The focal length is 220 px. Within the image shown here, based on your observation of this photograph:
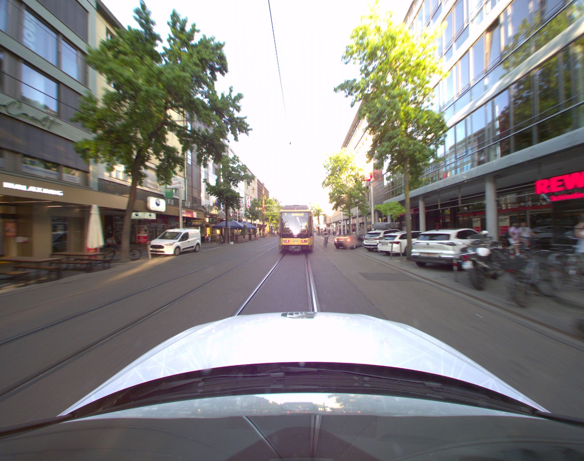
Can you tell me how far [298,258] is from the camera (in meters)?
12.2

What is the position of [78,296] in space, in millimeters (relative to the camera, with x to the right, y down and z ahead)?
(-5454, 1662, 5490)

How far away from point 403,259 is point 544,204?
761 cm

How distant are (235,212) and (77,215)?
76.7 ft

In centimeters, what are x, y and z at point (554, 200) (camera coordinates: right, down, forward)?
(979, -108, 826)

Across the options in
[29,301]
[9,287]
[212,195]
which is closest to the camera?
[29,301]

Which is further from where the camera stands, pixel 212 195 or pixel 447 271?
pixel 212 195

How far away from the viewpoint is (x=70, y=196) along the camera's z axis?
34.8 ft

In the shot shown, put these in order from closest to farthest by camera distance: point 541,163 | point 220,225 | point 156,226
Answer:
point 541,163 → point 156,226 → point 220,225

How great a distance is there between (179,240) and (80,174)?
22.6 ft

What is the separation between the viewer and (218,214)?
29.0m

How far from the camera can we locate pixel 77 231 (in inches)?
528

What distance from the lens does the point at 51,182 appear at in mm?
11705

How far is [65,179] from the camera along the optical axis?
41.4 feet

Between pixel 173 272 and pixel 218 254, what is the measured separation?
6.89 meters

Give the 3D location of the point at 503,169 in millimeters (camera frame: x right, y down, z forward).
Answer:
(9319, -2661, 9797)

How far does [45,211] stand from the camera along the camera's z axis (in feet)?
38.1

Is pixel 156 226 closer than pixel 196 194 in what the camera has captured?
Yes

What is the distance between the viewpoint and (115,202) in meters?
13.1

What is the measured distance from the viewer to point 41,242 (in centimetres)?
1141

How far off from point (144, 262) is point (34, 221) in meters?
5.77

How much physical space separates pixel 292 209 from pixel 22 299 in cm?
1197

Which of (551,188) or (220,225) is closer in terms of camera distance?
(551,188)
